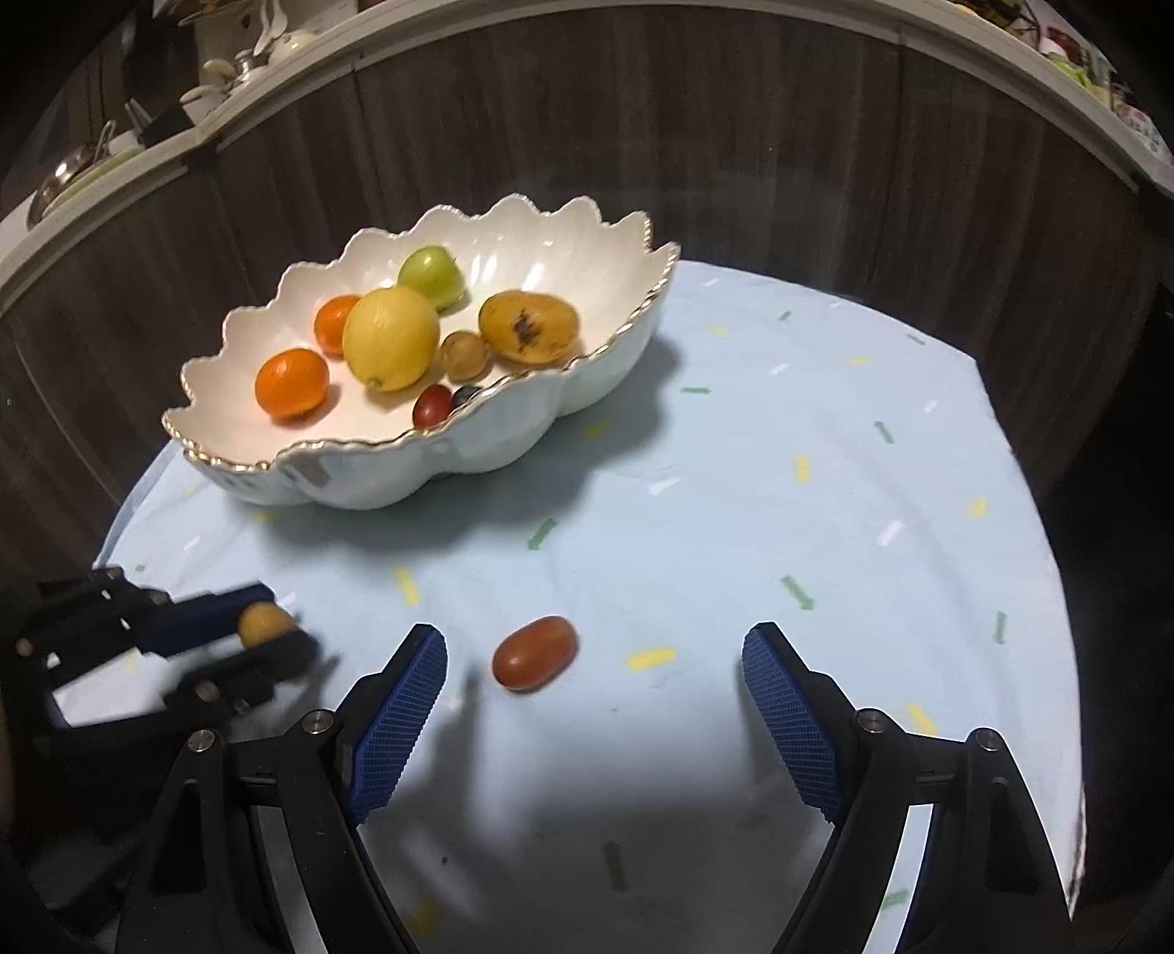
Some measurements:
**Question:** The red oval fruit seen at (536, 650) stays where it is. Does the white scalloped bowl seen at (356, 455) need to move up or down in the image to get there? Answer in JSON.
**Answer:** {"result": "down"}

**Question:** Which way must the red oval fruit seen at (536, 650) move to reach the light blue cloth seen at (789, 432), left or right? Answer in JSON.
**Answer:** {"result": "right"}

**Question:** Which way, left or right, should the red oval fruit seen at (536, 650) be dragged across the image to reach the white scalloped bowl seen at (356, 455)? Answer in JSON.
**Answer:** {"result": "left"}

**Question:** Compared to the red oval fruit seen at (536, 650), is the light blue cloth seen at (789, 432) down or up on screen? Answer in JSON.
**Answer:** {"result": "up"}

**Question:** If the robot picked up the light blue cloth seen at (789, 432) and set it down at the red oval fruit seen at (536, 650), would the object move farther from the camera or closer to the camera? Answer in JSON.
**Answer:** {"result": "closer"}

